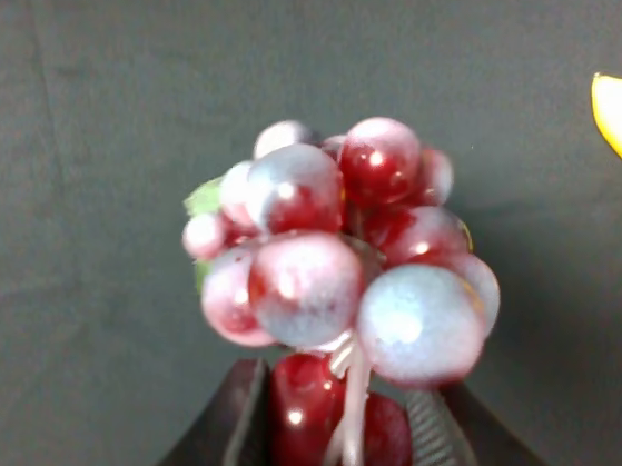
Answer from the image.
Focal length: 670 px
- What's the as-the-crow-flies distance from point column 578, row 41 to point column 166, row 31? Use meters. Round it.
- They're about 0.24 m apart.
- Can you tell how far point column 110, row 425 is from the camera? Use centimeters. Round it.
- 39 cm or so.
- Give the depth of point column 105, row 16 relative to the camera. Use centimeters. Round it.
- Maybe 37 cm.
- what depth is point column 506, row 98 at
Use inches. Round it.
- I'd estimate 16 in.
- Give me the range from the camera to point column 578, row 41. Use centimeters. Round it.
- The depth is 40 cm.
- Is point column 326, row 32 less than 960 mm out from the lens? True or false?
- True.
